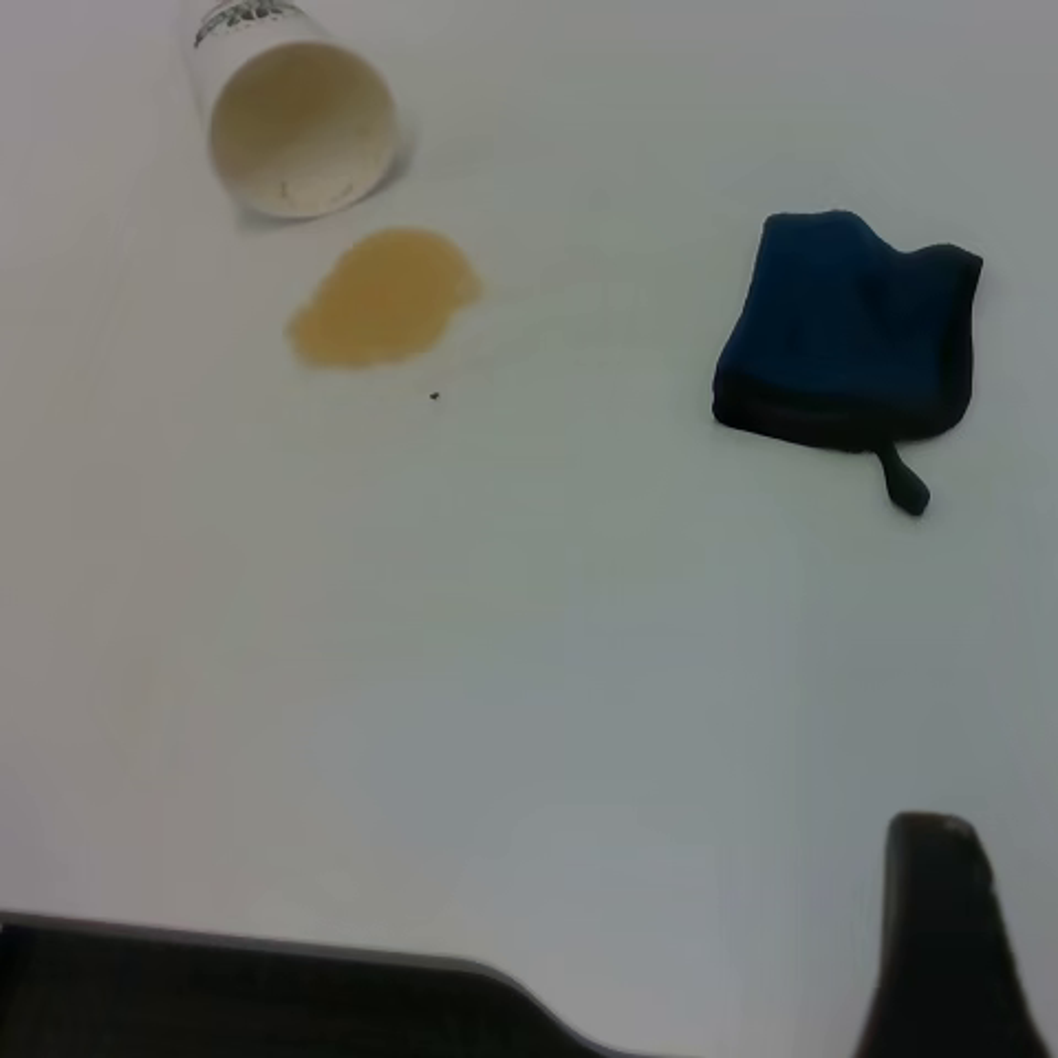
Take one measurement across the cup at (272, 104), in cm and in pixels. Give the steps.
True size ≈ 8.4 cm
Edges: (201, 122), (381, 77)
Size in the image = sqrt((381 - 201)^2 + (122 - 77)^2) = 186 px
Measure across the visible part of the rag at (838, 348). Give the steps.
True size ≈ 10.5 cm
Edges: (742, 315), (970, 393)
Size in the image = sqrt((970 - 742)^2 + (393 - 315)^2) = 241 px
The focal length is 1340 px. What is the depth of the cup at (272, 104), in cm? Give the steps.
Distance = focal length * true size / size in the image = 1340 * 8.4 / 186 = 60.5 cm
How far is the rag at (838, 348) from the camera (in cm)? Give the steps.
Distance = focal length * true size / size in the image = 1340 * 10.5 / 241 = 58.4 cm
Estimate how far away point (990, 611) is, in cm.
52.9
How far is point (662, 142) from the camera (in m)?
0.67
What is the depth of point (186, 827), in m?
0.49
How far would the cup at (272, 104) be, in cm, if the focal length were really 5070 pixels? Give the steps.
Distance = focal length * true size / size in the image = 5070 * 8.4 / 186 = 229.0 cm
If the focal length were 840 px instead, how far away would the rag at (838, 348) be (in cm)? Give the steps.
Distance = focal length * true size / size in the image = 840 * 10.5 / 241 = 36.6 cm
